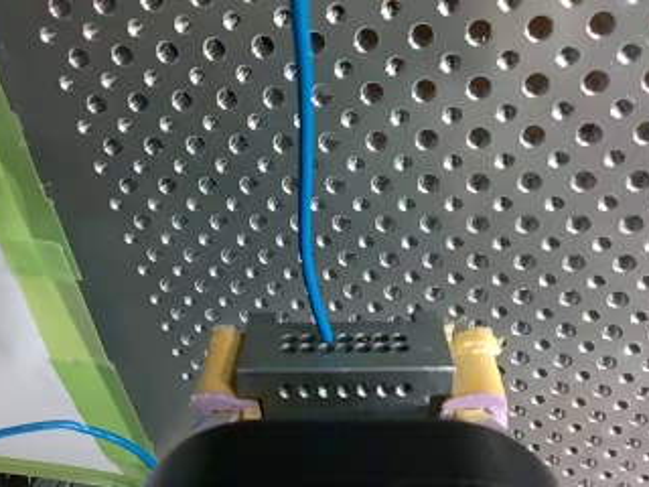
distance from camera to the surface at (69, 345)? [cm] About 37.6 centimetres
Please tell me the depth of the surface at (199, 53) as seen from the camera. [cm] About 24.4 centimetres
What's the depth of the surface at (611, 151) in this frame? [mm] About 233 millimetres
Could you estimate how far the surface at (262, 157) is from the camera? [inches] About 10.4 inches
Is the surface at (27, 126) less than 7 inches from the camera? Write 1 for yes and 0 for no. 0
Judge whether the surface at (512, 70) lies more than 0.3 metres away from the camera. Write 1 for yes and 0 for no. 0
